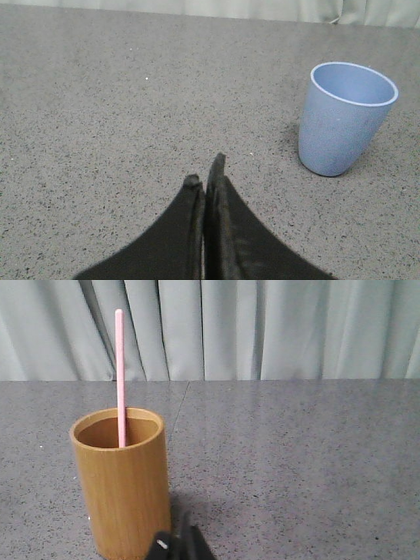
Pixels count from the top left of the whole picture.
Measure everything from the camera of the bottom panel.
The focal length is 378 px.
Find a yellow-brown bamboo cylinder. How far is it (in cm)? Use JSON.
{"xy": [124, 491], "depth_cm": 31.4}
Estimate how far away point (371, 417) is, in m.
0.57
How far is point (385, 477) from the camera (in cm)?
44.8
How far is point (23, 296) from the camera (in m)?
0.71
